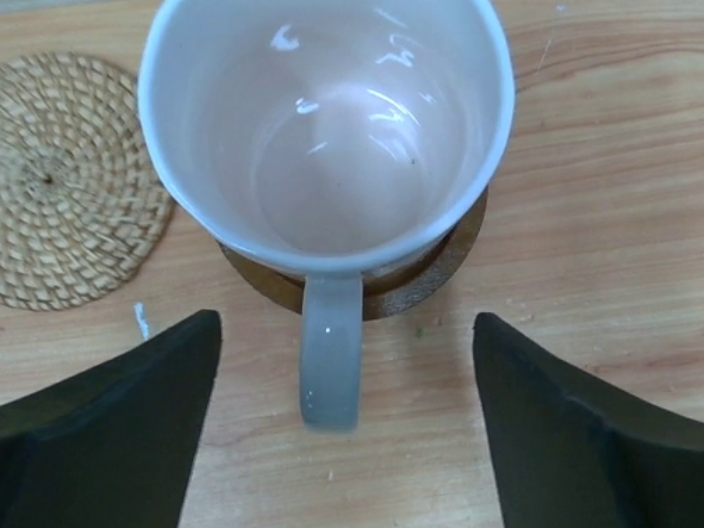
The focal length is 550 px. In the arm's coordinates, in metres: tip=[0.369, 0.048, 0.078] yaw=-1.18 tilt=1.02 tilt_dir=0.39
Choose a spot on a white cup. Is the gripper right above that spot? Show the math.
White cup: pixel (326, 87)
Spot straight below the gripper: (344, 326)
Offset right in the picture ≈ -0.009 m
Offset up in the picture ≈ 0.086 m
Picture right, in the arm's axes = (cos(yaw), sin(yaw)) = (cos(-1.18), sin(-1.18)) = (0.381, -0.925)
Picture up, in the arm's axes = (-sin(yaw), cos(yaw)) = (0.925, 0.381)
Move = offset right × picture right + offset up × picture up = -0.009 × (0.381, -0.925) + 0.086 × (0.925, 0.381) = (0.076, 0.041) m
Target = tip + move = (0.369, 0.048) + (0.076, 0.041) = (0.445, 0.089) m
Distance to move = √(0.076² + 0.041²) = 0.086 m
Lined up (within 0.02 m)? 0.086 ≥ 0.02, so no
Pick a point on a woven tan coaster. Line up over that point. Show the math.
Woven tan coaster: pixel (46, 203)
Spot straight below the gripper: (344, 326)
Offset right in the picture ≈ -0.123 m
Offset up in the picture ≈ 0.050 m
Picture right, in the arm's axes = (cos(yaw), sin(yaw)) = (cos(-1.18), sin(-1.18)) = (0.381, -0.925)
Picture up, in the arm's axes = (-sin(yaw), cos(yaw)) = (0.925, 0.381)
Move = offset right × picture right + offset up × picture up = -0.123 × (0.381, -0.925) + 0.050 × (0.925, 0.381) = (-0.001, 0.133) m
Target = tip + move = (0.369, 0.048) + (-0.001, 0.133) = (0.368, 0.181) m
Distance to move = √((-0.001)² + 0.133²) = 0.133 m
Lined up to begin with (within 0.02 m)? 0.133 ≥ 0.02, so no
